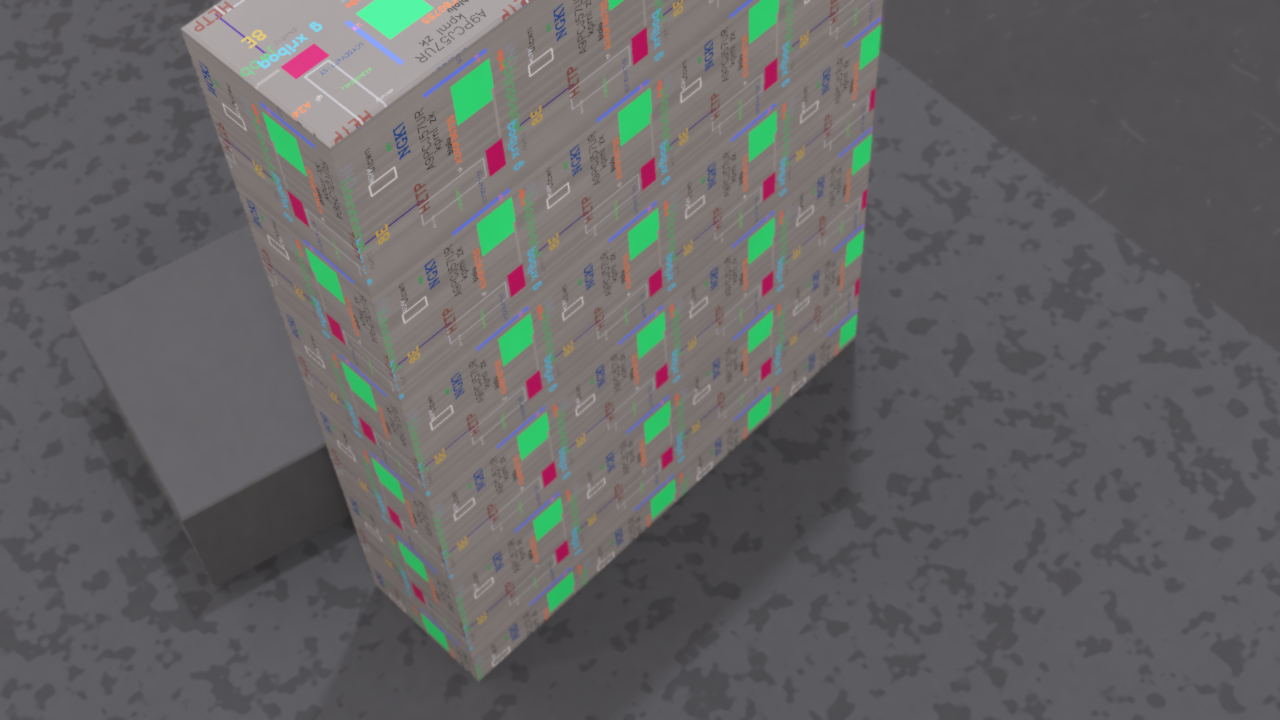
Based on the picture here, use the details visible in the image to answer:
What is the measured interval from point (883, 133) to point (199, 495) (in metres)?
0.328

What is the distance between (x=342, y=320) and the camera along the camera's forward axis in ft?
1.652

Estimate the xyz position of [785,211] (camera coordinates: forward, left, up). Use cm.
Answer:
(62.2, -4.8, 4.9)

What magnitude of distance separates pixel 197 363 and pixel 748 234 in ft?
0.701

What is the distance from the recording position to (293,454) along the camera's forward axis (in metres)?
0.659

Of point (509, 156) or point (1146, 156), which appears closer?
point (509, 156)

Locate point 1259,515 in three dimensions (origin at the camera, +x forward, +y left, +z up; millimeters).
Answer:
(684, -226, -57)

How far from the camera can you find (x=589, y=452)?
61.9cm

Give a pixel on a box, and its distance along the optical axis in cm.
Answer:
(542, 260), 52.4 cm

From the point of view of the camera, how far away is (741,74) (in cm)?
54.6

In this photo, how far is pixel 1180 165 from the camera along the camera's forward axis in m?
1.608

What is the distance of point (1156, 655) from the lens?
2.149 feet

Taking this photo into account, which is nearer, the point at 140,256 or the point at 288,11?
the point at 288,11

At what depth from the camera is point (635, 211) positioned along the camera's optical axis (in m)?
0.547

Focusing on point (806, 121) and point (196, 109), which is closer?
point (806, 121)

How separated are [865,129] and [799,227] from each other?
4.0cm

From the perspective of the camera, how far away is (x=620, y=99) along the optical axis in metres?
0.505

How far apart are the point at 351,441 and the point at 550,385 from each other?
6.5cm
